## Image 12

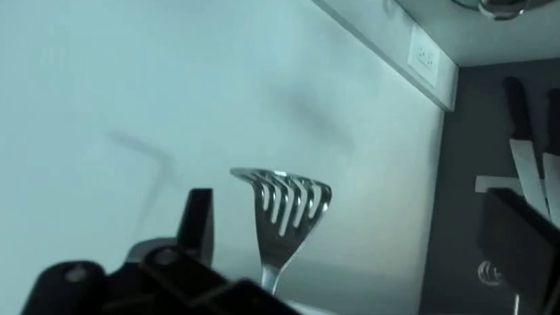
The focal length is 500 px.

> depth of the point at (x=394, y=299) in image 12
I'd estimate 912 millimetres.
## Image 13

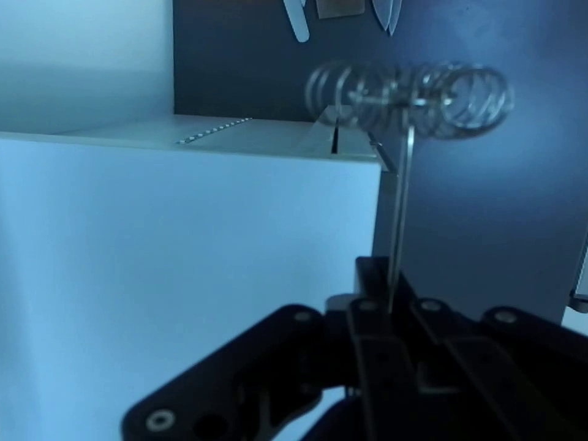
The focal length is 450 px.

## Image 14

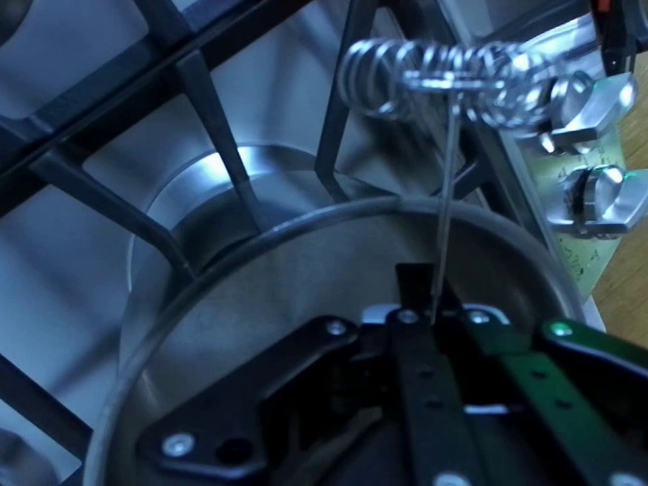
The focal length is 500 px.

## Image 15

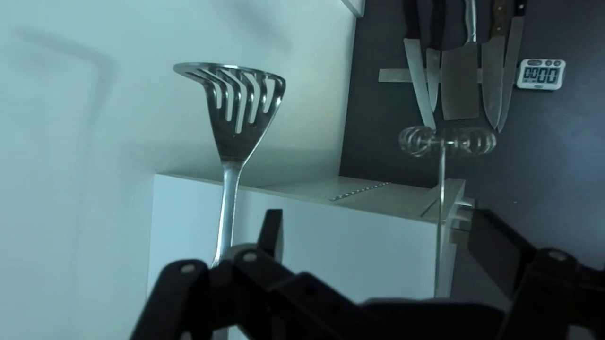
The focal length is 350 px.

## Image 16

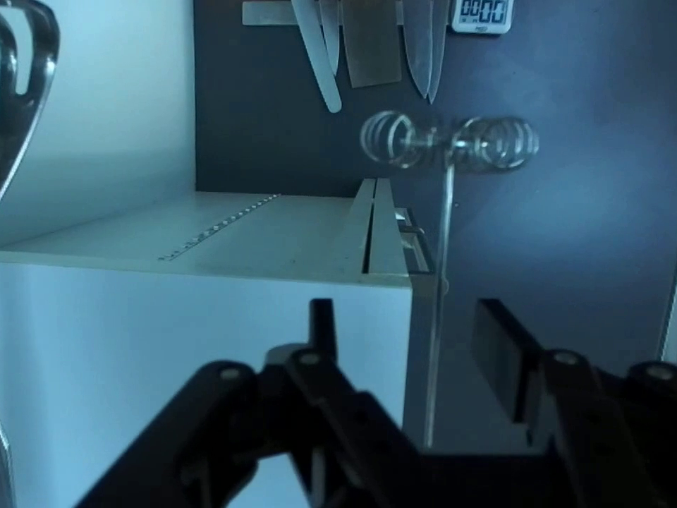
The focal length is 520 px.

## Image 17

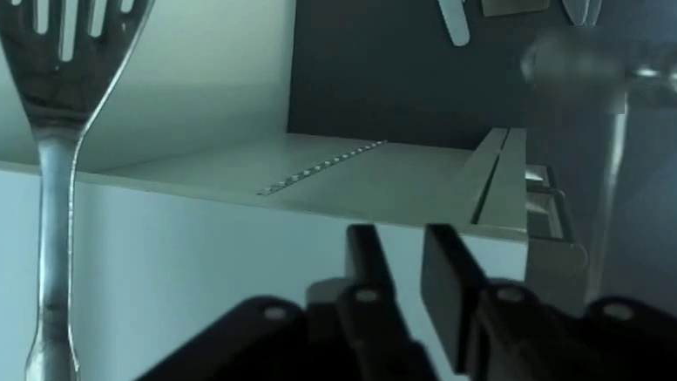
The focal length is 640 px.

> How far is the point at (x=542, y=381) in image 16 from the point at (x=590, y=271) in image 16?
Looks like 817 millimetres.
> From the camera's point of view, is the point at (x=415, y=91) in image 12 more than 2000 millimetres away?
no
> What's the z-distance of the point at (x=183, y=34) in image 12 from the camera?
The depth is 543 millimetres.
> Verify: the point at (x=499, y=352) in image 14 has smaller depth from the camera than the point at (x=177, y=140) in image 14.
yes
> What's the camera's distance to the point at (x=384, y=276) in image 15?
Its depth is about 296 millimetres.
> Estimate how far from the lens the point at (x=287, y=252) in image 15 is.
It's about 333 millimetres away.
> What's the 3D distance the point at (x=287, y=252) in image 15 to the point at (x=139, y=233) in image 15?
Estimated: 181 millimetres.
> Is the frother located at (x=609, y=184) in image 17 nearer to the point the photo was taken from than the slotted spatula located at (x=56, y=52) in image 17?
no
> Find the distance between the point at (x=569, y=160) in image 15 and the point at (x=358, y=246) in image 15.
I get 692 millimetres.
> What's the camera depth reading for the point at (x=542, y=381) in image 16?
128 millimetres or so.
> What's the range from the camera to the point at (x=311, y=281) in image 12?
I'd estimate 717 millimetres.
